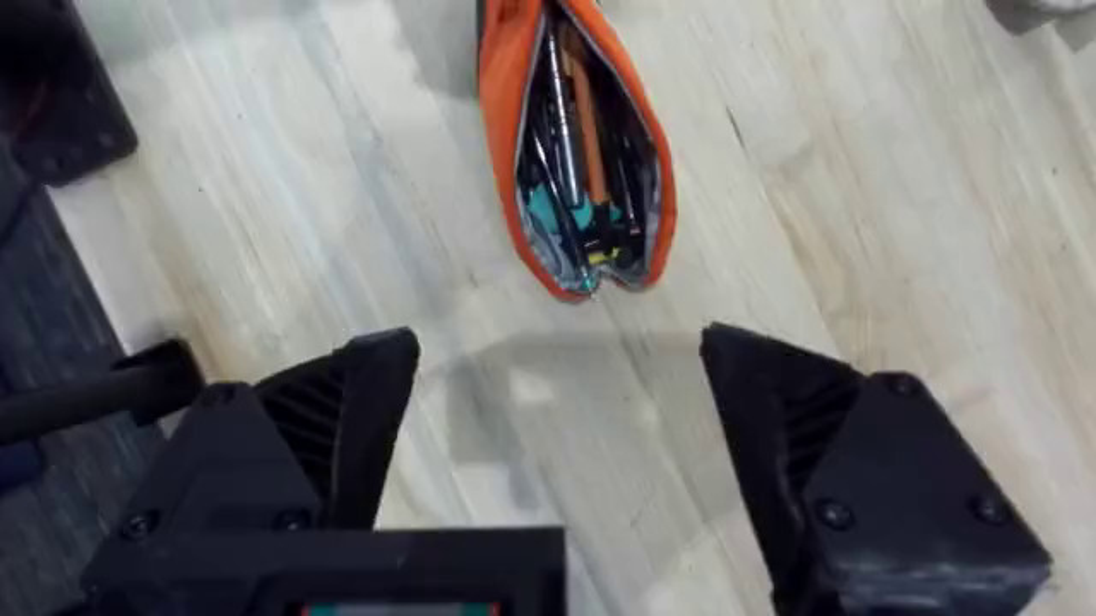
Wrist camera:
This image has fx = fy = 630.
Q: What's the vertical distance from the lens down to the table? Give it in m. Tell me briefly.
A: The camera is at 0.435 meters.
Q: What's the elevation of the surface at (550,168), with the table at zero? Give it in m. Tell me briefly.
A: Its height is 0.036 meters.
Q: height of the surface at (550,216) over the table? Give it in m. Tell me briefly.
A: It's 0.032 meters up.
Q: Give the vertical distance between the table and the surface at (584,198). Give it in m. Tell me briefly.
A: Its height is 0.033 meters.
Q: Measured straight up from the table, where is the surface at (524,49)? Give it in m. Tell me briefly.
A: Its height is 0.096 meters.
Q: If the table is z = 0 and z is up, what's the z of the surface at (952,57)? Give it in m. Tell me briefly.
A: Its height is 0.000 meters.
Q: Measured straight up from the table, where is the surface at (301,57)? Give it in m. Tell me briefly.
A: Its height is 0.000 meters.
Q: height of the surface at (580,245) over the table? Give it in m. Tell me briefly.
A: Its height is 0.032 meters.
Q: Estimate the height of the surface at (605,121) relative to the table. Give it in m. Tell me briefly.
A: It's 0.033 meters up.
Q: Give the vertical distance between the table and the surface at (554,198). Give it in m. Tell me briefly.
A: It's 0.034 meters up.
